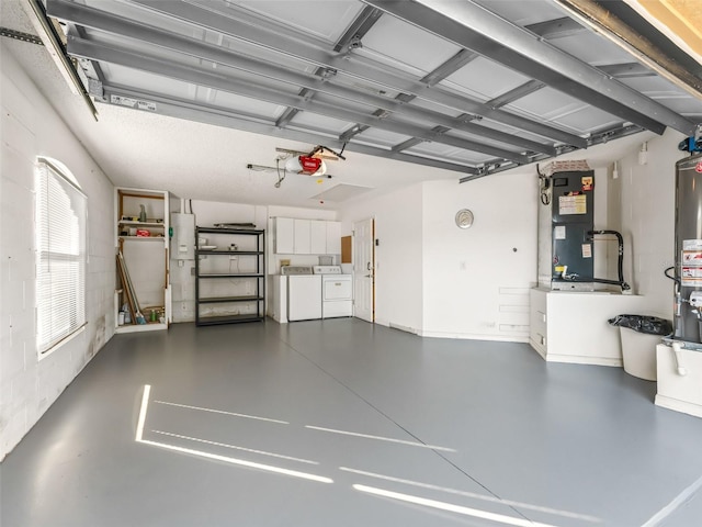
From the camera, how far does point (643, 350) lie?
305 centimetres

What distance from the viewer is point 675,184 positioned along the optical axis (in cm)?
272

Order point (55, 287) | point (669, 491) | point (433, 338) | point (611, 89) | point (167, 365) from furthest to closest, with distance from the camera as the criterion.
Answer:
point (433, 338)
point (167, 365)
point (55, 287)
point (611, 89)
point (669, 491)

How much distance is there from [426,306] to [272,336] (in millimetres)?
2436

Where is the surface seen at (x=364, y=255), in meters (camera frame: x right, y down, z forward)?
(0.28, -0.17, 6.32)

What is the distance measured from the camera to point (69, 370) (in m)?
2.90

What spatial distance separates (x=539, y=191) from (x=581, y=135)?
1.27 metres

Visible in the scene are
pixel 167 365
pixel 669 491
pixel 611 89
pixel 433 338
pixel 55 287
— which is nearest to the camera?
pixel 669 491

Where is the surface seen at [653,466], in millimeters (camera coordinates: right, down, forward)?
(1691, 1133, 1749)

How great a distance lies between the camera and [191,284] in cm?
627

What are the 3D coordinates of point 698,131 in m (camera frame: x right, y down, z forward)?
(2.78, -1.06, 2.50)

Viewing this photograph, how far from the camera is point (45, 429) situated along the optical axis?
2115mm

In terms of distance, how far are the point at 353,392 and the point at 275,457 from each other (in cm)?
104

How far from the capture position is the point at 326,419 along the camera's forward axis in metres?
2.27

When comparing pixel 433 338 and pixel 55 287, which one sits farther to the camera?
pixel 433 338

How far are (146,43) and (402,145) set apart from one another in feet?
7.42

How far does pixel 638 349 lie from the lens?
3.08 m

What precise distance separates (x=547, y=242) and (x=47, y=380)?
5197 millimetres

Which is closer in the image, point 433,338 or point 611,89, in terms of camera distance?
point 611,89

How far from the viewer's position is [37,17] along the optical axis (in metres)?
1.40

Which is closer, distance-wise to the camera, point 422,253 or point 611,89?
point 611,89

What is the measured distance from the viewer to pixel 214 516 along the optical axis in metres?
1.39

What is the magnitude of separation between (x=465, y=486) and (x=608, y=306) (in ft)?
9.67
